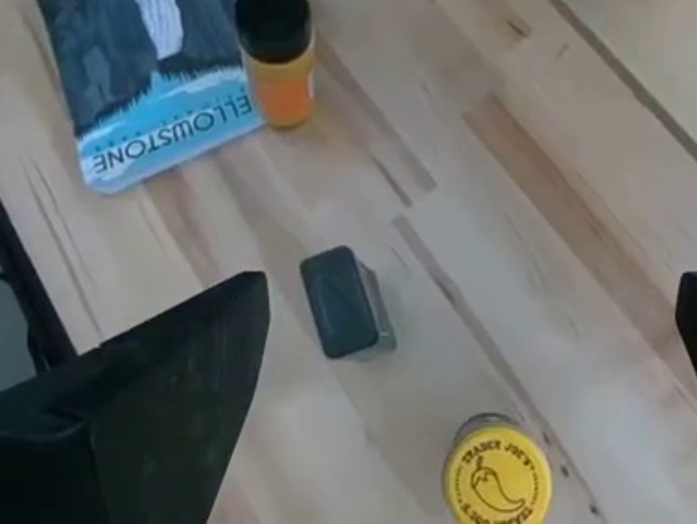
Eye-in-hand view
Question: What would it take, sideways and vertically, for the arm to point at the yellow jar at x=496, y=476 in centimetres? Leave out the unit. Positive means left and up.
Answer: -2.3, -15.9

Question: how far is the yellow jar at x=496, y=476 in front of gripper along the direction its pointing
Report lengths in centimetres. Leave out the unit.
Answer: 11.3

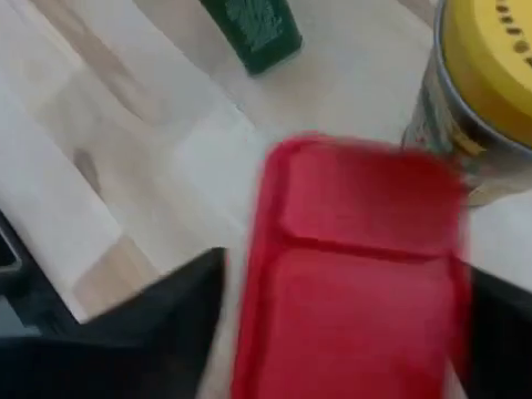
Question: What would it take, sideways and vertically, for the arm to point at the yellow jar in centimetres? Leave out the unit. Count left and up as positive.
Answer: -2.7, +4.9

